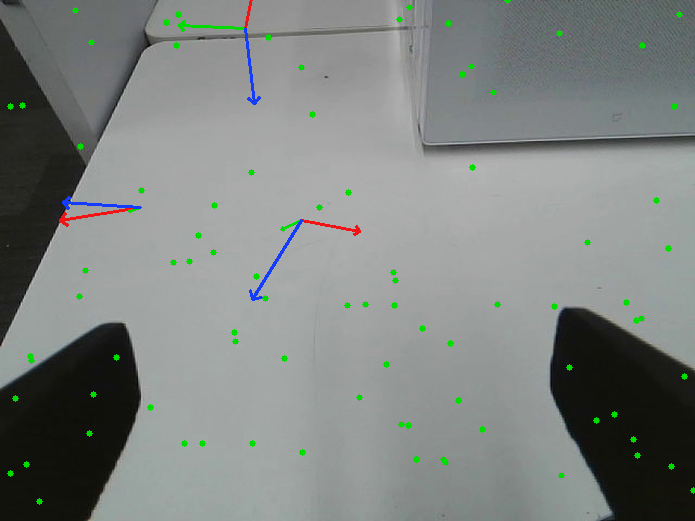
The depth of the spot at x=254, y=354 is 40 centimeters.
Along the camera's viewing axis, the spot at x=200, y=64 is 67 centimeters out.
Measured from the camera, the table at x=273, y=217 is 49 centimeters away.
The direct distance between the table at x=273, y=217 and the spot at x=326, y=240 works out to 6 centimeters.
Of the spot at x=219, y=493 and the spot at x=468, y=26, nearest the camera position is the spot at x=219, y=493.
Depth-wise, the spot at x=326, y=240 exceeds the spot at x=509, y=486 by 14 centimeters.
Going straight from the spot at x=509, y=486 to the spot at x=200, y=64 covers 57 centimeters.
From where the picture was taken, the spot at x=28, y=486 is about 8 centimeters away.
